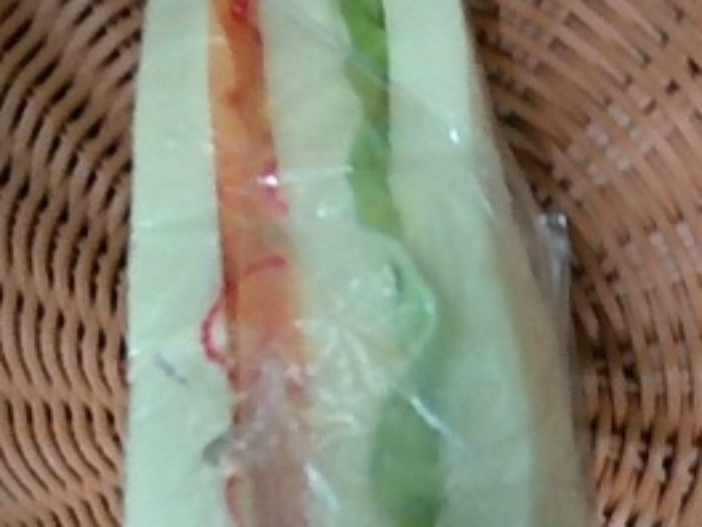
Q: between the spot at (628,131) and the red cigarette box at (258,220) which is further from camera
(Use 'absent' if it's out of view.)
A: absent
Q: How far back from the lens is the spot at (11,9)?
A: about 211 mm
Q: From where this photo was taken, how far away is the spot at (530,307)?
A: about 142 mm
